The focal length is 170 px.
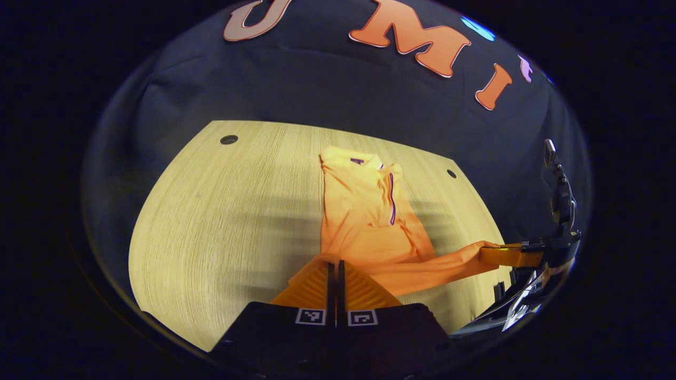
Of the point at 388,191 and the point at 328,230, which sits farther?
the point at 388,191

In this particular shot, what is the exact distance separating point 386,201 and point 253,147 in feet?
1.252

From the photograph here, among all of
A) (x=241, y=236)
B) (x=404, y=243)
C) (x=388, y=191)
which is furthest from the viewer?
(x=388, y=191)

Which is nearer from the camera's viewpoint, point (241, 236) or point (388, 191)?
point (241, 236)

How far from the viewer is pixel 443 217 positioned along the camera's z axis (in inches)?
15.53

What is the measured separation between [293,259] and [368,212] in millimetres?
177

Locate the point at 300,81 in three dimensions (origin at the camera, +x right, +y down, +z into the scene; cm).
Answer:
(-11.0, -36.6, 39.8)

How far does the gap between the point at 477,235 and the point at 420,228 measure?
0.263m

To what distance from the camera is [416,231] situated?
1.072ft

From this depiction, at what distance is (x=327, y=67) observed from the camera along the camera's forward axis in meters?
0.361

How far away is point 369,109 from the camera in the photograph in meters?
0.506

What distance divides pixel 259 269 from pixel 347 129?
0.558 m

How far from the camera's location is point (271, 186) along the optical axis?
0.335m

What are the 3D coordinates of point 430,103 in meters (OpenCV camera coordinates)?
(0.332, -0.353, 0.468)

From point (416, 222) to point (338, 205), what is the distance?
0.598 ft

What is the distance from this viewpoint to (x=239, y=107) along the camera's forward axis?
1.496ft

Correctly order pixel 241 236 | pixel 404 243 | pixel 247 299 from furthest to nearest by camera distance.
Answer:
pixel 404 243, pixel 241 236, pixel 247 299

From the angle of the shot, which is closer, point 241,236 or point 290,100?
point 241,236

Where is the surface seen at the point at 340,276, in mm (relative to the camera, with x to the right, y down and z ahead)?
(2, 74, 112)

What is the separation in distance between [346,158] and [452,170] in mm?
538

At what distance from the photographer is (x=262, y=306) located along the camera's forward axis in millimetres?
63

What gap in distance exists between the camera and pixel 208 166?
0.325 metres

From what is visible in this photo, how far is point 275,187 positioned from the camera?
33.6 cm
